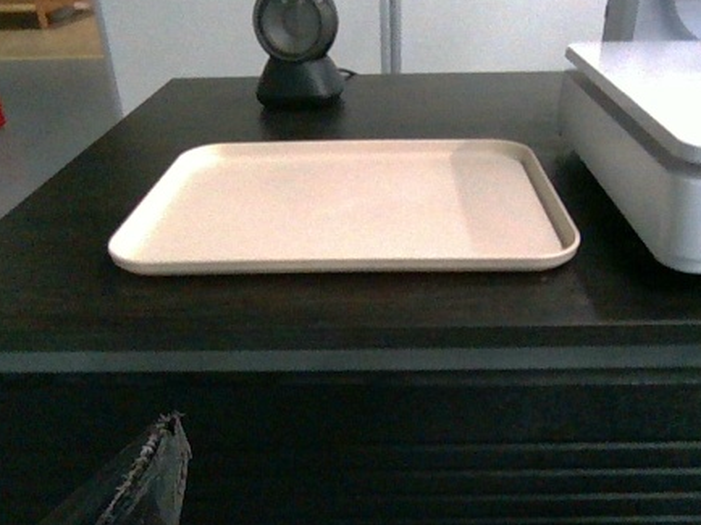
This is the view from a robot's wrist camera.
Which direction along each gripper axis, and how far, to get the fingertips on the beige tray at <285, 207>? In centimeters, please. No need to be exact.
Move the gripper 8 centimeters left, 13 centimeters down and 38 centimeters forward.

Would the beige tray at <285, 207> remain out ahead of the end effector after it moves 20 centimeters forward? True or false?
True

